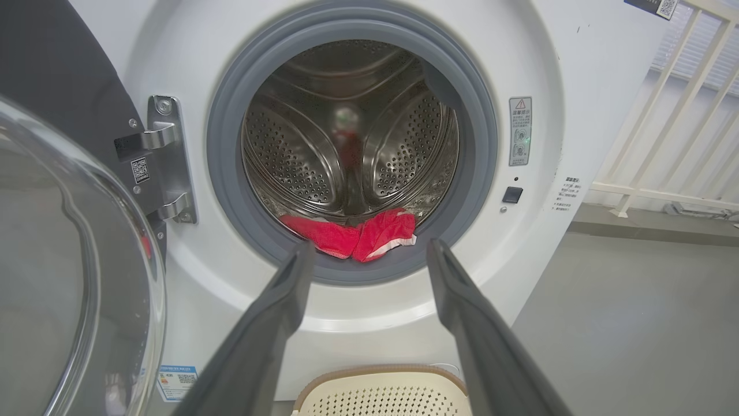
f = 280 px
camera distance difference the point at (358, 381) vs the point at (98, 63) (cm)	25.6
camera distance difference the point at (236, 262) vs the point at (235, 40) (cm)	11.6
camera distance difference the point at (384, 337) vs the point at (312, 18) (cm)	18.6
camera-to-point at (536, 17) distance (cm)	25.5
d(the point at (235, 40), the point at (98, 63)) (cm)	10.7
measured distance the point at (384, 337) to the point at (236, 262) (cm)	24.9
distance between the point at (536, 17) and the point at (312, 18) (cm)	20.8
